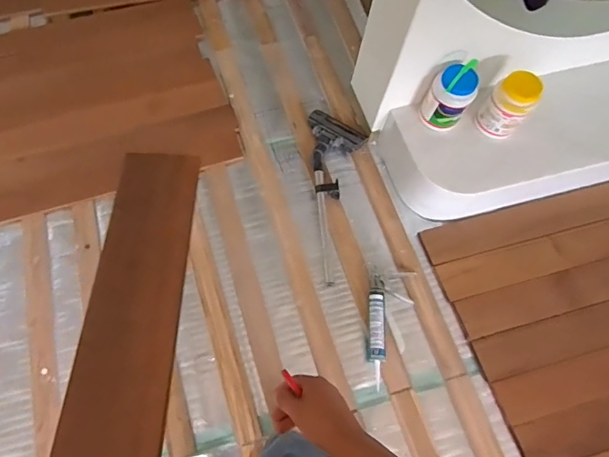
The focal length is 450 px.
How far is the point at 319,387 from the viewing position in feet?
1.911

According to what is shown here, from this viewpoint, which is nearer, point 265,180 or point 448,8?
point 448,8

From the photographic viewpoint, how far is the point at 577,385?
4.686 feet

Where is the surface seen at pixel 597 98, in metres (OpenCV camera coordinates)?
(1.097, -0.495, 1.805)

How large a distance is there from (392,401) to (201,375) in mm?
596

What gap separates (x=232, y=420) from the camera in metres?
1.354

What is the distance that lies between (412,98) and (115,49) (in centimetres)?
119.9

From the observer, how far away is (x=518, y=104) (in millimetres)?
1413

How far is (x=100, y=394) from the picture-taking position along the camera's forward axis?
1.804 ft

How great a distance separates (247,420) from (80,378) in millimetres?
887

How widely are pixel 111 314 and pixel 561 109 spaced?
1872 mm

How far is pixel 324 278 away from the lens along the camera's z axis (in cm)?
155.5

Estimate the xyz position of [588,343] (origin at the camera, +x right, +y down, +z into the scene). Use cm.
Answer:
(85.2, 34.9, 146.3)

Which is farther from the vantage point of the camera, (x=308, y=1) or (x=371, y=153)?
(x=308, y=1)

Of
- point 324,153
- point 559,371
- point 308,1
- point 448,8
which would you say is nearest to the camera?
point 448,8

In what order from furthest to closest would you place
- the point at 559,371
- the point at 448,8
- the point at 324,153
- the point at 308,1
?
the point at 308,1, the point at 324,153, the point at 559,371, the point at 448,8

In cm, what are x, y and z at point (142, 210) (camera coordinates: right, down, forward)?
(-26.6, -2.9, 70.9)

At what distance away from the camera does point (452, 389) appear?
148.1 centimetres

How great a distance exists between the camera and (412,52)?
1.324 m

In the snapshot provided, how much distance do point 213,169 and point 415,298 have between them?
841mm

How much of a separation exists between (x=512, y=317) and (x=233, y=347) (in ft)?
2.989

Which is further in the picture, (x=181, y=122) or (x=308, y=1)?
(x=308, y=1)

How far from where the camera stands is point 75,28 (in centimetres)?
179.5
